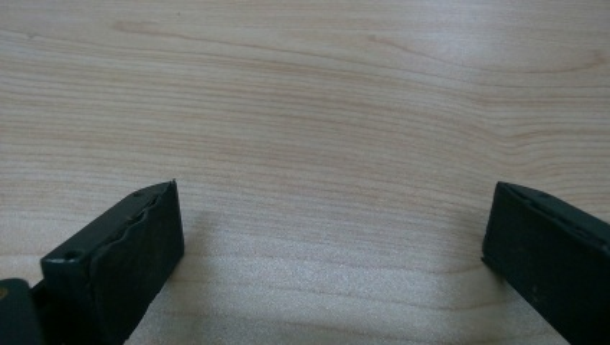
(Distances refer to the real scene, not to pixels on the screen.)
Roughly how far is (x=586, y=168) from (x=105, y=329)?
149mm

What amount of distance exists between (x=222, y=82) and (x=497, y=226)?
108 mm

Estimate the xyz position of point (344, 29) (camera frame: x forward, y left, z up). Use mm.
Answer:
(141, -18, 65)

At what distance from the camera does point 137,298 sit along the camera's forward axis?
0.219 ft

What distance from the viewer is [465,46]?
0.448 ft

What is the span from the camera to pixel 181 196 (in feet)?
0.345

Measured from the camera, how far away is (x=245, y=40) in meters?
0.138

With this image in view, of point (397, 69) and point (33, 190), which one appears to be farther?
point (397, 69)

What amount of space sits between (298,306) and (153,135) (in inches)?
3.15

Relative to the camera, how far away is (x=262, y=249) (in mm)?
97

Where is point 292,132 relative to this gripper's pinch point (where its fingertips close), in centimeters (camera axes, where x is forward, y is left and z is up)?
(0.4, 1.3, 2.1)

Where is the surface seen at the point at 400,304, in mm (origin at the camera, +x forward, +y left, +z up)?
(90, -28, -38)

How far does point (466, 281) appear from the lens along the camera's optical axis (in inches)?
3.65

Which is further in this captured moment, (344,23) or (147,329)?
(344,23)

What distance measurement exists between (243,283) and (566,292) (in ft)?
0.253

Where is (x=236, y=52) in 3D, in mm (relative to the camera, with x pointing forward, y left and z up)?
(135, 29, 52)

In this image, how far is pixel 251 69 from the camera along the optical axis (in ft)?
0.427

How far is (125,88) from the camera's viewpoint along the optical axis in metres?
0.126

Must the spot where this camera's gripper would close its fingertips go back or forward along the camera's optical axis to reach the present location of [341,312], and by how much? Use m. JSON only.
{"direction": "back", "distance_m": 0.023}

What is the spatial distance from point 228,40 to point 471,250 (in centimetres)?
12.6

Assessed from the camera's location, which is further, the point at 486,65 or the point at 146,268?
the point at 486,65

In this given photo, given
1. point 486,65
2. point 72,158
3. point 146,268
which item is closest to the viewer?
point 146,268

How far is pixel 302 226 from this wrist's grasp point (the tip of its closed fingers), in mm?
19

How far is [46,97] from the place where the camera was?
0.124 m

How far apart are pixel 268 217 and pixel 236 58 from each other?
7.3 centimetres

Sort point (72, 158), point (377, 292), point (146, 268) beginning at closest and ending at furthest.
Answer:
point (146, 268), point (377, 292), point (72, 158)

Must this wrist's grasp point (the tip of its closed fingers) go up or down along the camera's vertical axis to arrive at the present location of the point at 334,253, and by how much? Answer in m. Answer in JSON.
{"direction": "down", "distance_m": 0.019}
